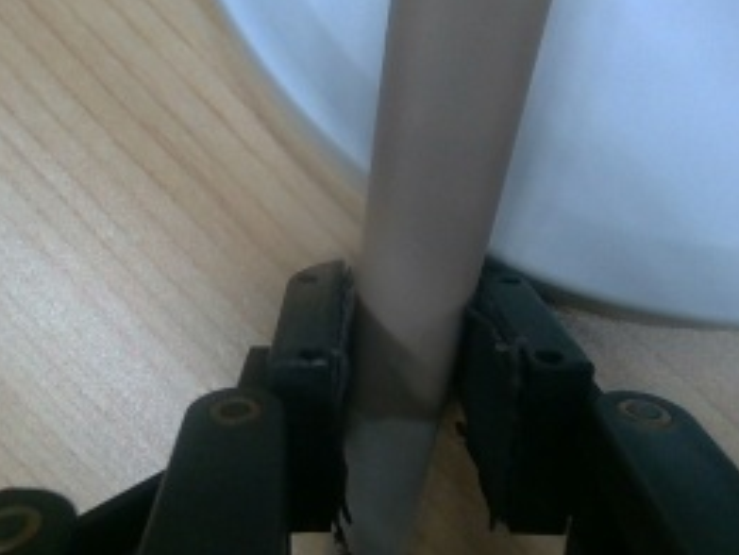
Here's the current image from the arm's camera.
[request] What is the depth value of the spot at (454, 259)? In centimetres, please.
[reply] 7.8 centimetres
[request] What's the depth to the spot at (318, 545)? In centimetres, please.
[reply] 9.1 centimetres
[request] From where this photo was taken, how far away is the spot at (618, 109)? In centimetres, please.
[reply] 10.6 centimetres
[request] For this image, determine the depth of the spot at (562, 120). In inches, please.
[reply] 4.1 inches
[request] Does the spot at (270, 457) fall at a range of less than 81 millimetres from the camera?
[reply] yes
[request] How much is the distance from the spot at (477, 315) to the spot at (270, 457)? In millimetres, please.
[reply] 35 millimetres
